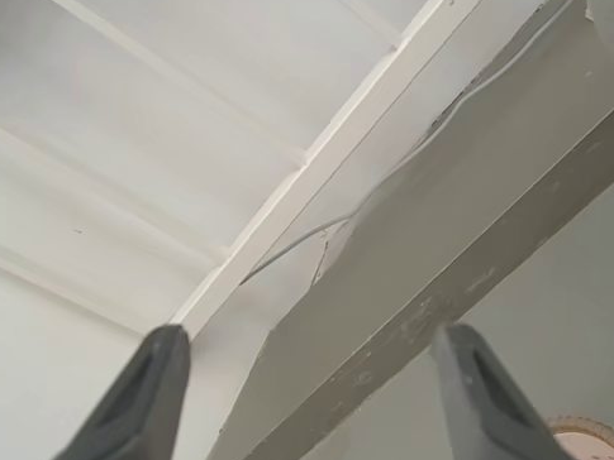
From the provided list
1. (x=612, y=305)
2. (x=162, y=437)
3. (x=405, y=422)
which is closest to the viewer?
(x=162, y=437)

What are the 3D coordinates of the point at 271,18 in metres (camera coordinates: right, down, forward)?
(-0.053, -0.325, 0.984)

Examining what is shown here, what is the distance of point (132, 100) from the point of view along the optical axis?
1.03 metres

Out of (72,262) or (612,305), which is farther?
(72,262)

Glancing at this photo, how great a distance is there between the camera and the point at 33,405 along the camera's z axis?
0.93 m

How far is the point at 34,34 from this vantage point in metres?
0.96

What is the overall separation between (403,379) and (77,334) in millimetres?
522

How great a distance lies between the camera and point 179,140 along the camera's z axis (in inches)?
41.91

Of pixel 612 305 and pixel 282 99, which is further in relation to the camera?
pixel 282 99

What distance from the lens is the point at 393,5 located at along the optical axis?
98.6 centimetres

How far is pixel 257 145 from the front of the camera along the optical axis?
107.3 cm

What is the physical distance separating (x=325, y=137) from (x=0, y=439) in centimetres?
66.7

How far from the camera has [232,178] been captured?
1107mm

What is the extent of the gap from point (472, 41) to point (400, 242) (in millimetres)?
346

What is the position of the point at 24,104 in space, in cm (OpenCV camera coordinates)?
(-43.9, -19.7, 97.5)

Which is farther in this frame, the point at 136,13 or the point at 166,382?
the point at 136,13

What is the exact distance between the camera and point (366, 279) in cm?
93.3

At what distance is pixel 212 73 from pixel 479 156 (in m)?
0.44

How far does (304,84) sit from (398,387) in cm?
51.3

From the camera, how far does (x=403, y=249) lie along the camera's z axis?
896mm

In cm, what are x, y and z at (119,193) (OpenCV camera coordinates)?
(-25.8, -5.0, 86.3)

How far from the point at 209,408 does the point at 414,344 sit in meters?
0.43

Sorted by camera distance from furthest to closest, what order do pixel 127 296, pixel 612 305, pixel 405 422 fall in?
pixel 127 296 > pixel 405 422 > pixel 612 305
